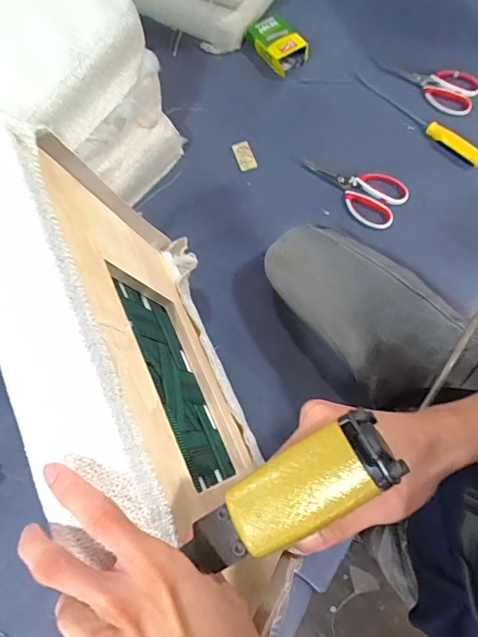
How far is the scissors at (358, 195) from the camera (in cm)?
80.8
